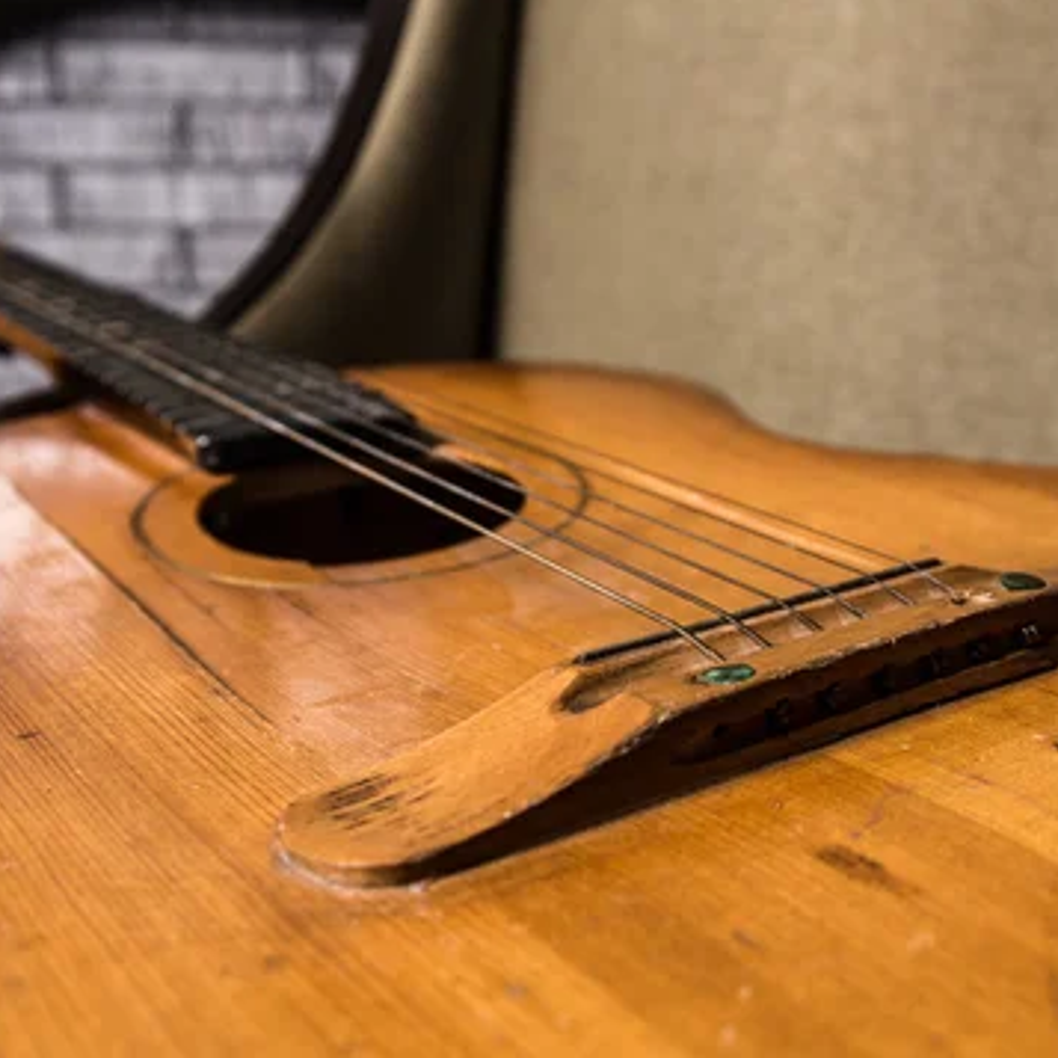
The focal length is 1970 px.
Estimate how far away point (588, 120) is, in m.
0.778
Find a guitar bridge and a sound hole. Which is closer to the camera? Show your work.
Guitar bridge: at (718, 706), depth ≈ 37.7 cm
Sound hole: at (357, 511), depth ≈ 58.3 cm
Depths: 37.7 < 58.3
Closer: guitar bridge
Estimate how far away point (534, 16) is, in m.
0.808
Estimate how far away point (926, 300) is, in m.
0.660
